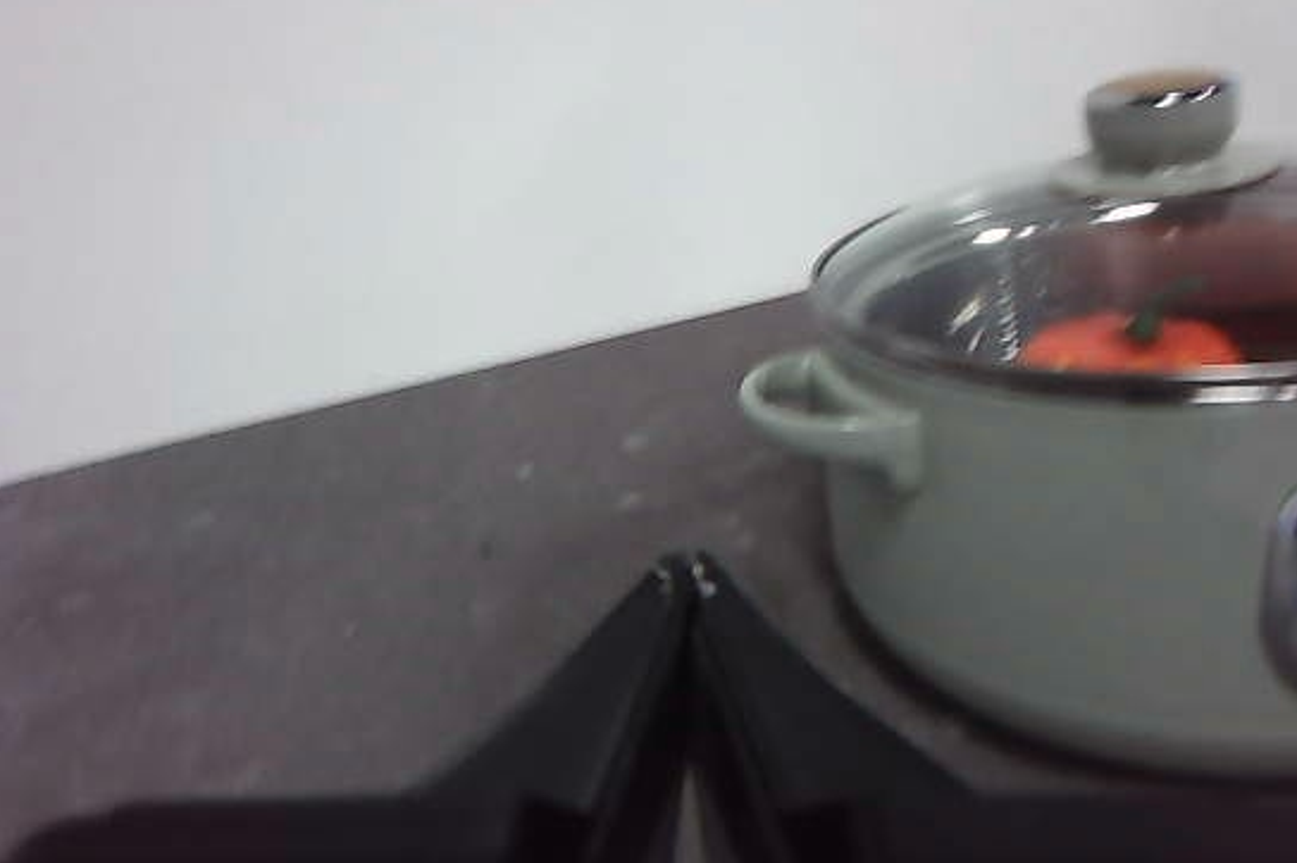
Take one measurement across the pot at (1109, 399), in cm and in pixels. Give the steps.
Actual size ≈ 20.0 cm
Edge pixels: (1085, 113), (1085, 752)
Apparent size = 752 - 113 = 639 px
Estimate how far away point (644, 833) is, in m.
0.099
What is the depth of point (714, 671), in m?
0.099
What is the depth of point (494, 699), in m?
0.432
